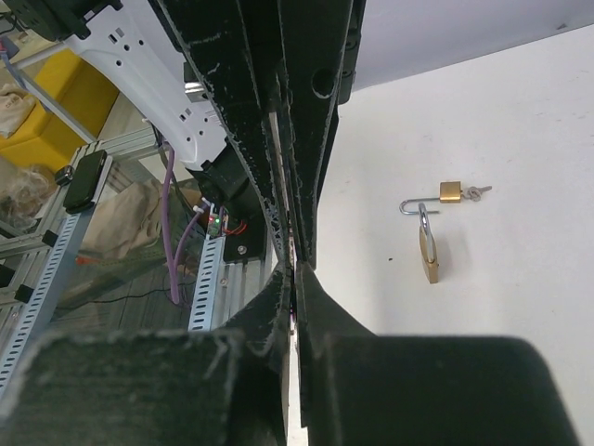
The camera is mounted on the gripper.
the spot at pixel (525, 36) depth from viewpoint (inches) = 26.6
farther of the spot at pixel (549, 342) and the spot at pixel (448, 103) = spot at pixel (448, 103)
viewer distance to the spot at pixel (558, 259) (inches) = 15.9
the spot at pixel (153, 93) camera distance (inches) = 16.2
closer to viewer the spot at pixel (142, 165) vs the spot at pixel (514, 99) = spot at pixel (514, 99)
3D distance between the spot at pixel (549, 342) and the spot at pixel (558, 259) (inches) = 3.8
